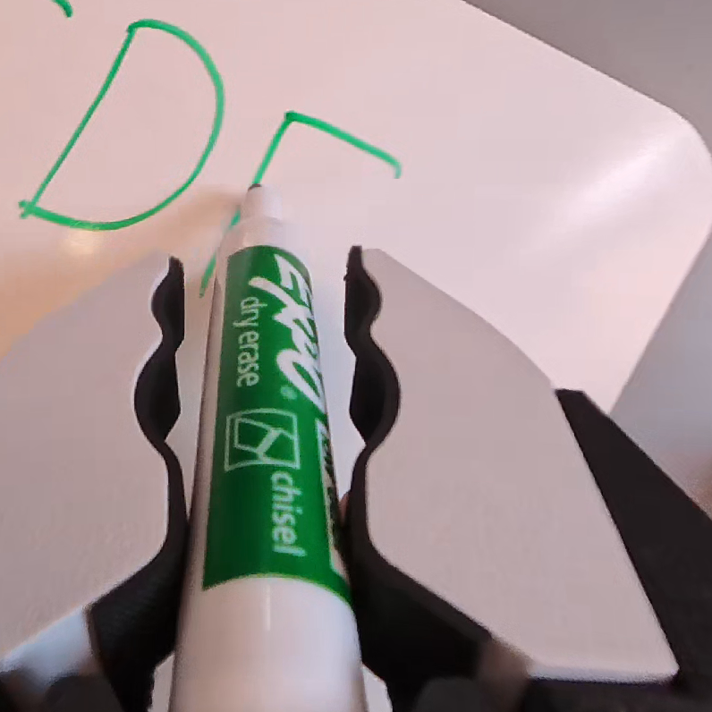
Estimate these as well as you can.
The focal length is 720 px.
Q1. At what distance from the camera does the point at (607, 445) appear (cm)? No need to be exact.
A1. Somewhere near 9 cm.

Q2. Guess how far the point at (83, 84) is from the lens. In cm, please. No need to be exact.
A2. 16 cm, roughly.

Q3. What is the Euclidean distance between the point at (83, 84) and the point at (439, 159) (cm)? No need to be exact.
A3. The distance is about 8 cm.

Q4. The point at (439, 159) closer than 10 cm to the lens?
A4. no

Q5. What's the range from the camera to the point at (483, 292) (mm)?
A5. 166 mm, roughly.

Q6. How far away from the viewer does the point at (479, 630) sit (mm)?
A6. Roughly 69 mm.

